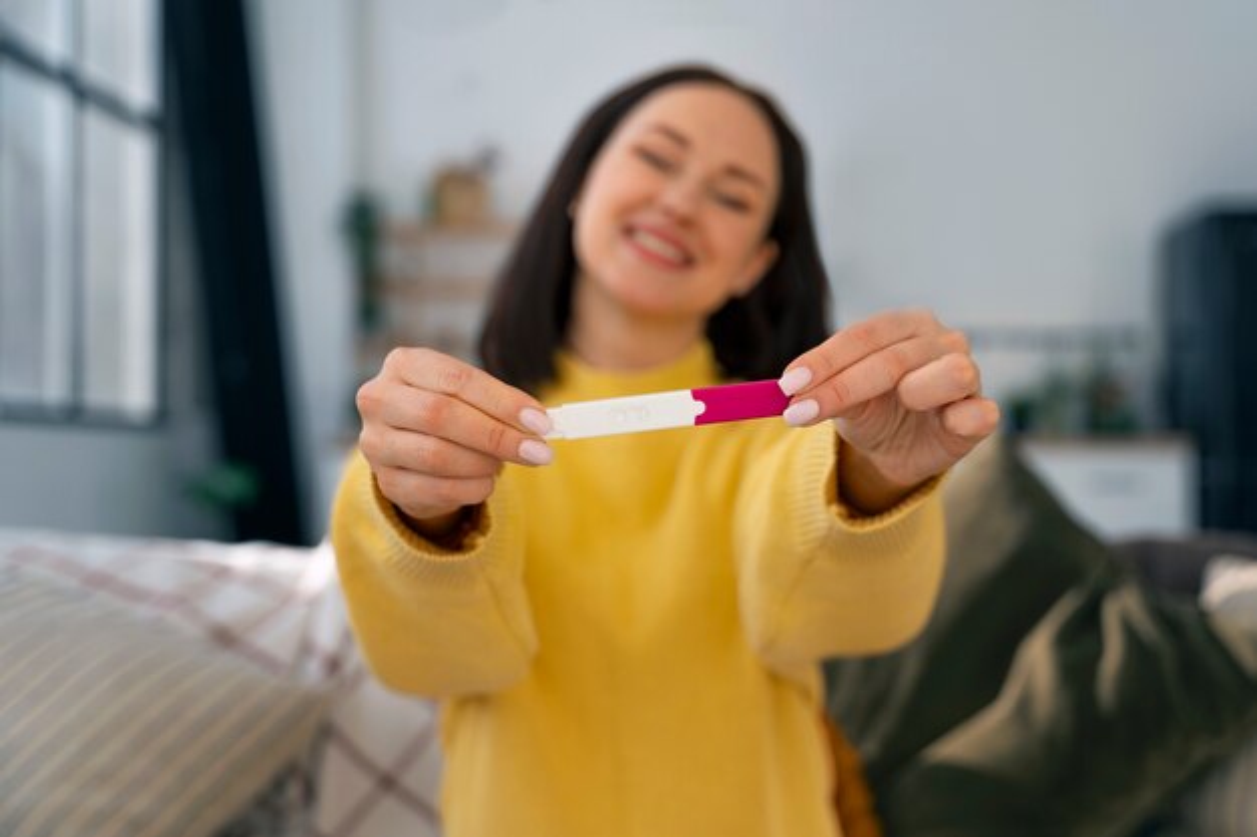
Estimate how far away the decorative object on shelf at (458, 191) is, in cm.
419.5
